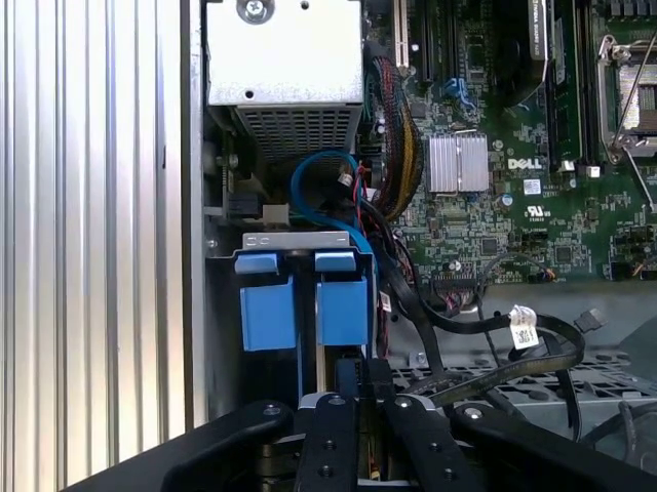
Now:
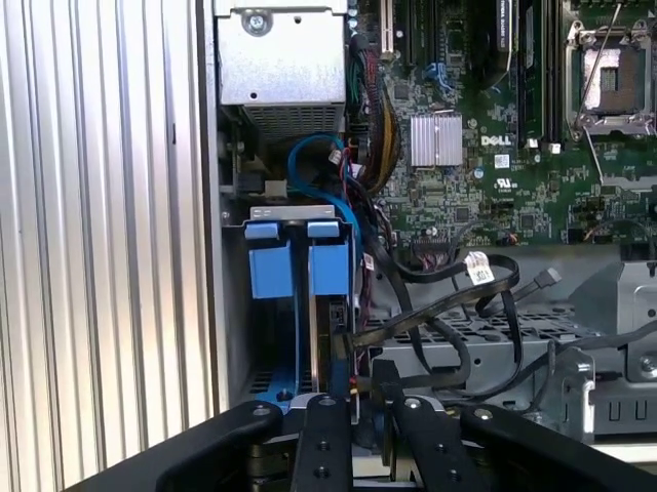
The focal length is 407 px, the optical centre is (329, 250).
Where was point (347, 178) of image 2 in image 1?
[361, 202]
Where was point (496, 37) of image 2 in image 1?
[529, 44]
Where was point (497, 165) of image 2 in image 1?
[527, 191]
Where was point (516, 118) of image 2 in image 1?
[547, 139]
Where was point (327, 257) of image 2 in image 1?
[340, 297]
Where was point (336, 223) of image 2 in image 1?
[351, 254]
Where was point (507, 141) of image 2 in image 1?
[537, 165]
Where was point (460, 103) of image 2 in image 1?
[483, 122]
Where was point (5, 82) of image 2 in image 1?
out of view
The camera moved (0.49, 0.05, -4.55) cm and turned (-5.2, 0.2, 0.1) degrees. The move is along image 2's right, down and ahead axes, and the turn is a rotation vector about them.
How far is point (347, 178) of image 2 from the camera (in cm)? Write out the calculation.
Same point in image 1: (361, 202)
Lens distortion: small
Without the rotation = (361, 202) rotated by (5.2, -0.2, -0.1) degrees = (360, 164)
Shift in y = 164 − 178 = -14 px
Pixels from centre = 164 − 250 = -86 px
Depth = (focal length × move down − pixels from centre × move ahead) / shift = (407 × 0.05 − (-86) × (-4.55)) / (-14) = (20.35 − 391.3) / (-14) = -370.95 / (-14) = 26.5 cm
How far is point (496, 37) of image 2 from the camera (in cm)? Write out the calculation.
Same point in image 1: (529, 44)
Lens distortion: small
Without the rotation = (529, 44) rotated by (5.2, -0.2, -0.1) degrees = (537, -5)
Shift in y = -5 − 37 = -42 px
Pixels from centre = -5 − 250 = -255 px
Depth = (focal length × move down − pixels from centre × move ahead) / shift = (407 × 0.05 − (-255) × (-4.55)) / (-42) = (20.35 − 1160.25) / (-42) = -1139.9 / (-42) = 27.1 cm
